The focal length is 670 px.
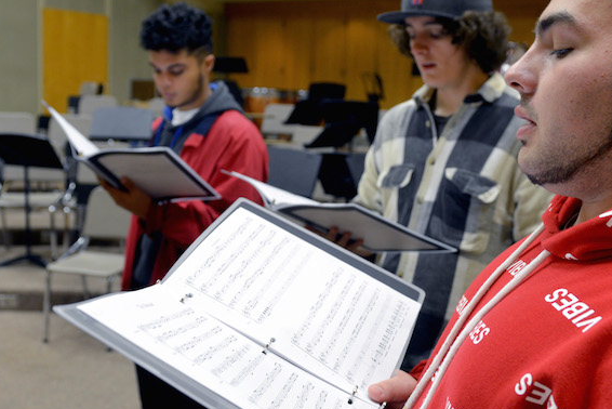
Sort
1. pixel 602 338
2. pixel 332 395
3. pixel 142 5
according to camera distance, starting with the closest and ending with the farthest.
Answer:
pixel 602 338, pixel 332 395, pixel 142 5

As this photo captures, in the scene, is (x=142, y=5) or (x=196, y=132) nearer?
(x=196, y=132)

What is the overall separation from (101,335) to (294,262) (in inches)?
13.4

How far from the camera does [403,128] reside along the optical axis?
182 cm

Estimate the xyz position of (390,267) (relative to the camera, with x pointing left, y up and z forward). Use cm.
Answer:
(-23, -17, 178)

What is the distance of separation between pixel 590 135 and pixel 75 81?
1275cm

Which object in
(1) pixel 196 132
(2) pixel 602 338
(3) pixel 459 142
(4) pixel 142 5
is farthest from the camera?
(4) pixel 142 5

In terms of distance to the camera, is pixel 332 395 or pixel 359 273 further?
pixel 359 273

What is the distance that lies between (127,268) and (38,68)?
35.7 feet

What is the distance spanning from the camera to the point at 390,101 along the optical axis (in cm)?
1385

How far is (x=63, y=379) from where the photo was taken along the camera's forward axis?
11.4ft

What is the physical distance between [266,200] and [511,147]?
0.60 m

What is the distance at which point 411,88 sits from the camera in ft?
44.3

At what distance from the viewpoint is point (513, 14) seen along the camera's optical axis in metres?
12.2

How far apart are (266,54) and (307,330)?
1486 cm

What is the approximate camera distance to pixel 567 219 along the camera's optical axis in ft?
2.57

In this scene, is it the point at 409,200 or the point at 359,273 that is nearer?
the point at 359,273

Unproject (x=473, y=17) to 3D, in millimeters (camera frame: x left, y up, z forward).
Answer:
(-414, 461, 1644)

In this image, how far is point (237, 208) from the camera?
1.01 metres

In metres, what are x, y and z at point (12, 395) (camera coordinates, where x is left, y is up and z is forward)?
(1.39, -0.91, 3.27)

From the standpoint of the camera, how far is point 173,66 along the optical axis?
6.48ft

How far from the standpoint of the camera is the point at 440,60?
1668mm

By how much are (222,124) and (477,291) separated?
127 centimetres
